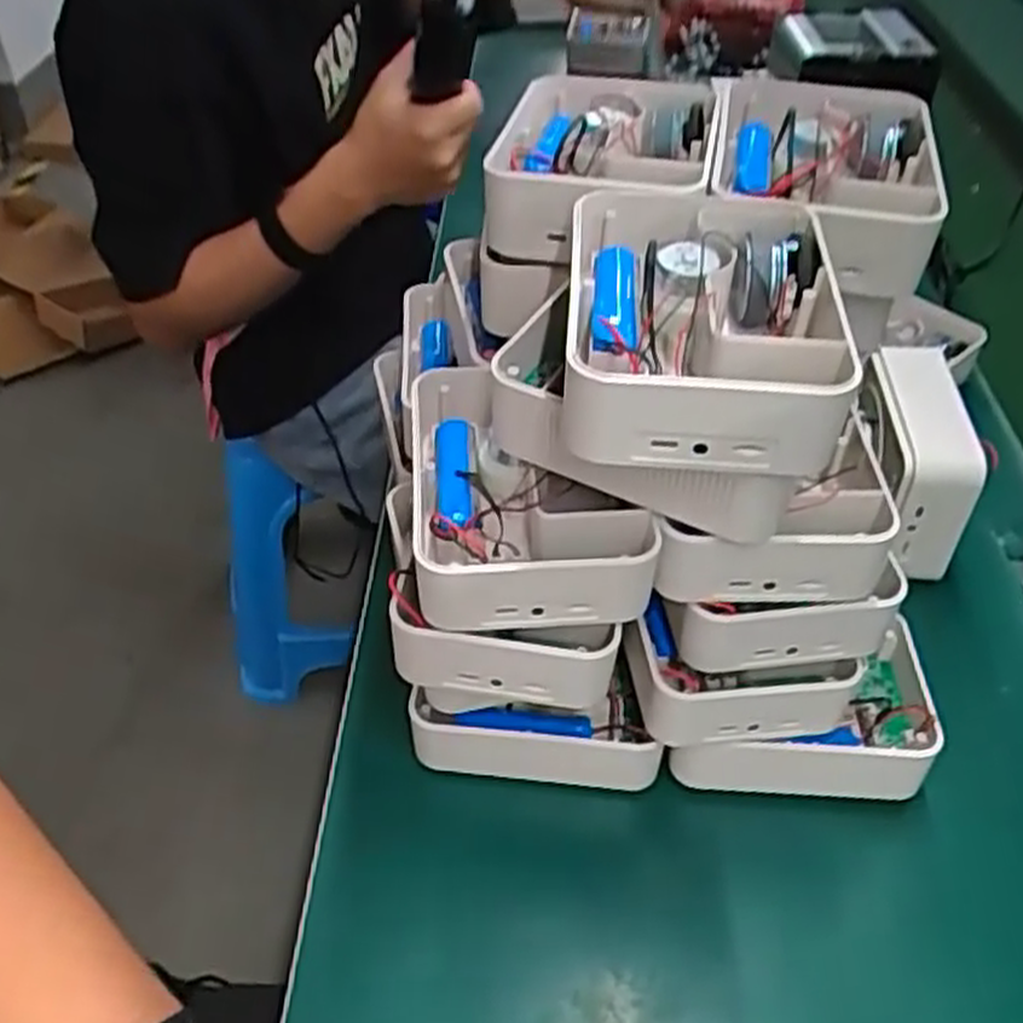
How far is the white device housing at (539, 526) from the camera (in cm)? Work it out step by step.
Edges: (487, 367), (487, 632)
True size ≈ 11.7 cm
Size in the image = 632 - 367 = 265 px
Focal length ≈ 960 px
Depth = focal length × true size / size in the image = 960 × 11.7 / 265 = 42.4 cm
